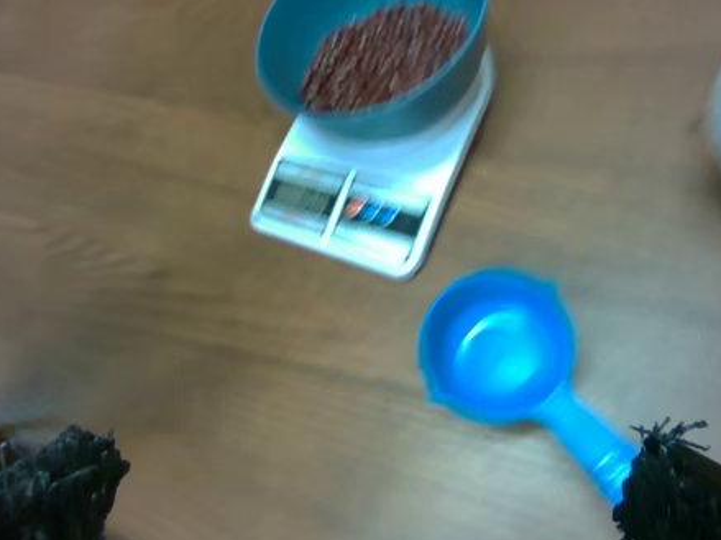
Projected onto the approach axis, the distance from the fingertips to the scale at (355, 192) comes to 0.325 metres.
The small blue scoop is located 0.260 metres from the end effector's fingertips.
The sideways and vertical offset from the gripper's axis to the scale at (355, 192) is 0.019 metres left and 0.049 metres down.
